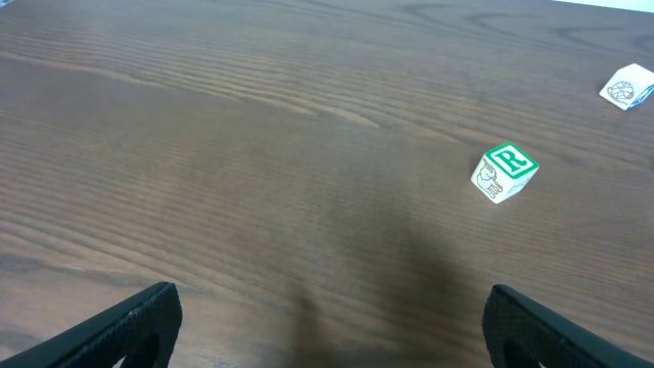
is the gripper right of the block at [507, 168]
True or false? false
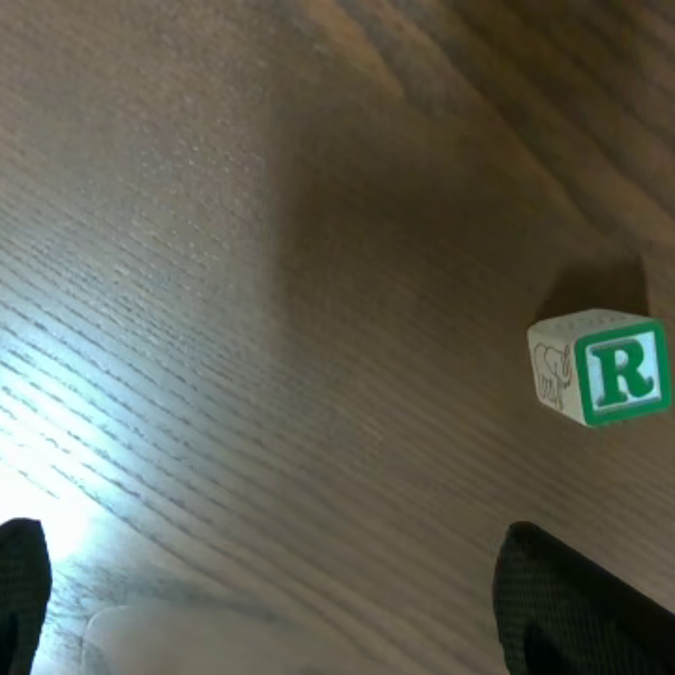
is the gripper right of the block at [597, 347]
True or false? false
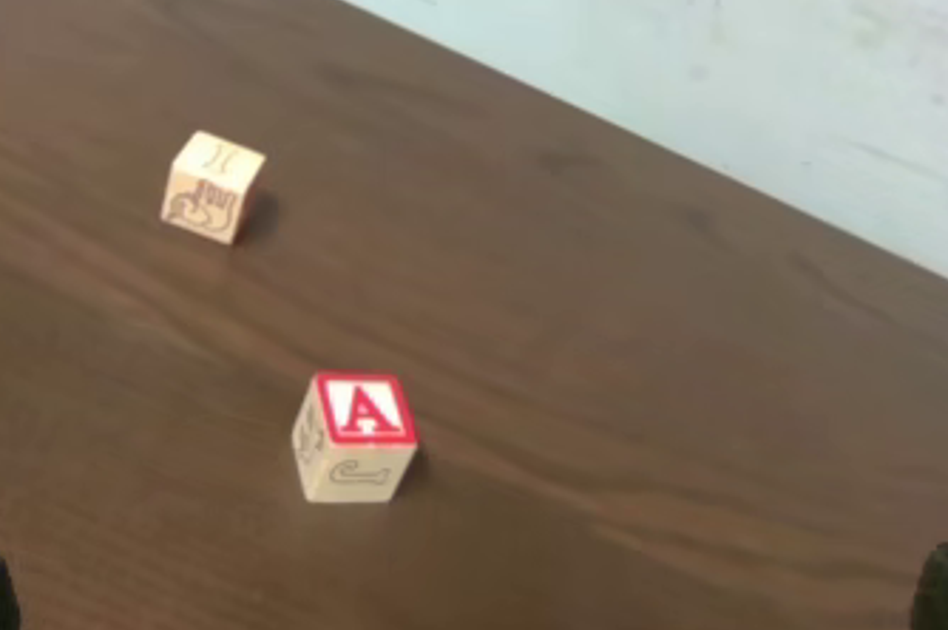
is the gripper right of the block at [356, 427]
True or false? true
